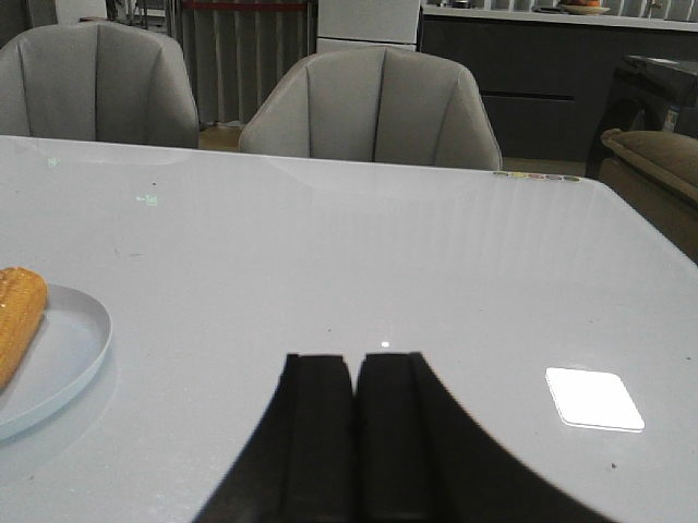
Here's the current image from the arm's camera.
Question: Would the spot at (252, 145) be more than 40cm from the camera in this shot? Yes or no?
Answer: Yes.

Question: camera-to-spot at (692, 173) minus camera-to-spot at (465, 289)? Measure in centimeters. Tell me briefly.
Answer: Roughly 72.3cm.

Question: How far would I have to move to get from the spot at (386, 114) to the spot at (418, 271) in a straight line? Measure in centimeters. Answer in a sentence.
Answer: It comes to 56.5cm.

